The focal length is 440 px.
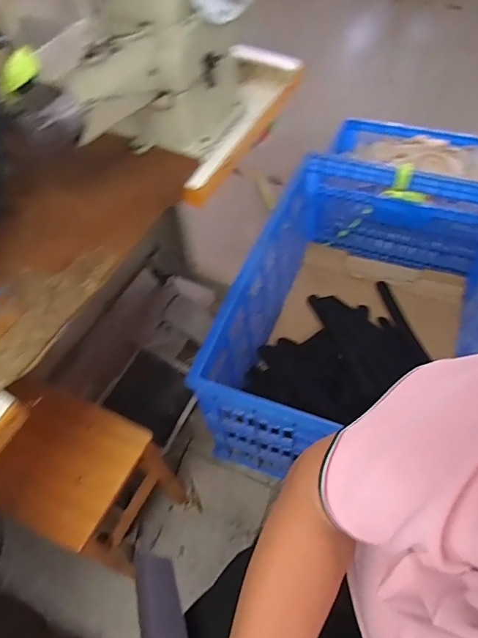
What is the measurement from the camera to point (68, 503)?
2.352 feet

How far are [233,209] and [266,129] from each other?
2.832 ft

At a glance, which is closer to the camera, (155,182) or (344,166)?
(155,182)

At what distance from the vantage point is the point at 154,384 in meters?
1.22

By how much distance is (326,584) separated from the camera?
1.027ft

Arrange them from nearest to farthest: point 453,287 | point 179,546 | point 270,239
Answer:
point 179,546 → point 270,239 → point 453,287

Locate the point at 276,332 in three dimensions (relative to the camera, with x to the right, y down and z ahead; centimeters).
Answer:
(11.7, 4.5, 137.0)

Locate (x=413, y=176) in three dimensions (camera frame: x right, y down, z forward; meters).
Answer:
(0.470, -0.382, 1.209)

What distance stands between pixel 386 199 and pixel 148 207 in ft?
2.82

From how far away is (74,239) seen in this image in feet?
2.05

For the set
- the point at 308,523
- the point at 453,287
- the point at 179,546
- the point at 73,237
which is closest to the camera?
the point at 308,523

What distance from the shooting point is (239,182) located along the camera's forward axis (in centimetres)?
172.6

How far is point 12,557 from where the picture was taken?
993mm

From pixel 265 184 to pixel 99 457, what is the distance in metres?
1.38

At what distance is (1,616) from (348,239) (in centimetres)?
140.8

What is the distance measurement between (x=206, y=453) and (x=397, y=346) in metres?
0.65

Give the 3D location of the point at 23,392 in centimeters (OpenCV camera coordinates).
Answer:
(-41.4, 14.2, 85.0)

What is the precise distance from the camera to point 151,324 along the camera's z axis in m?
1.40

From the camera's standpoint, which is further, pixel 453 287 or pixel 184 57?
pixel 453 287

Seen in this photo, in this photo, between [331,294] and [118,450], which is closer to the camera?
[118,450]

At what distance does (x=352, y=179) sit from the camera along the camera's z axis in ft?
4.27

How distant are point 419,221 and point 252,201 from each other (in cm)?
64.0

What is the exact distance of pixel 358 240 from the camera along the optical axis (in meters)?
1.46
